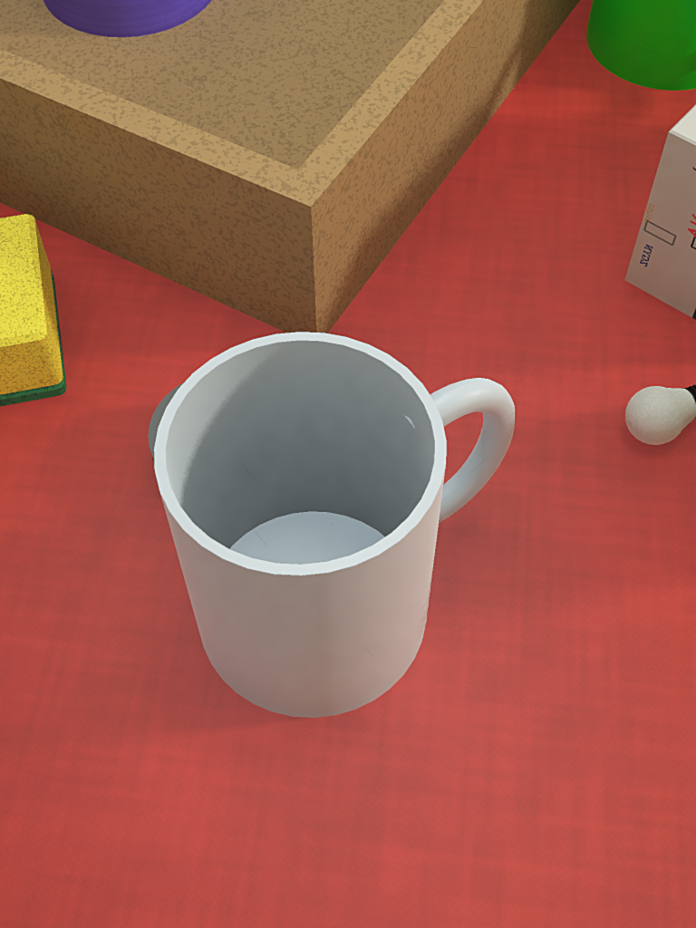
Input: How far does the surface at 144,864 lie from the point of view of this shot?
Output: Approx. 13.2 inches.
Input: Camera-to-mug near 311,493 range?
Output: Approx. 15.2 inches.
Input: Guess how far the surface at 364,620 is from the lens.
Output: Approx. 12.1 inches.
Input: If you measured straight from the surface at 364,620 to the mug near 311,493 with a ruler, what would you get?
Output: Approx. 3.4 inches.
Input: Guess how far the surface at 563,851 is from the lens.
Output: Approx. 13.2 inches.
Input: Give the depth of the surface at 677,275 relative to the camera.
Output: Approx. 17.2 inches.
Input: please estimate depth for the surface at 54,824
Output: Approx. 13.4 inches.
